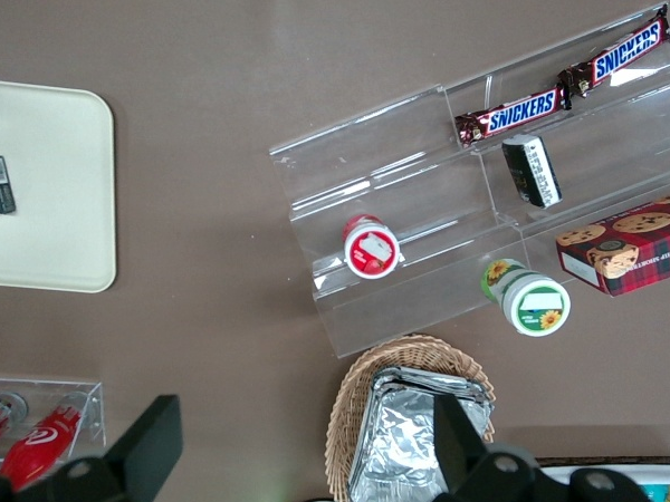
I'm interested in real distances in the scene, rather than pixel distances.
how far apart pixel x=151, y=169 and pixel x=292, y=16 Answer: 25.7 cm
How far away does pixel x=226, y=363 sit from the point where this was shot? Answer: 63.7 cm
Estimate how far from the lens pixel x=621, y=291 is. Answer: 38.5 cm
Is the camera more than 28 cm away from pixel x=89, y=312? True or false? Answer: true
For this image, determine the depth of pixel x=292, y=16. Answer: 52.6 cm
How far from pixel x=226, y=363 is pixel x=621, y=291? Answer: 49.2 cm
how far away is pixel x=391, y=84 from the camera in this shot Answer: 54.5 cm
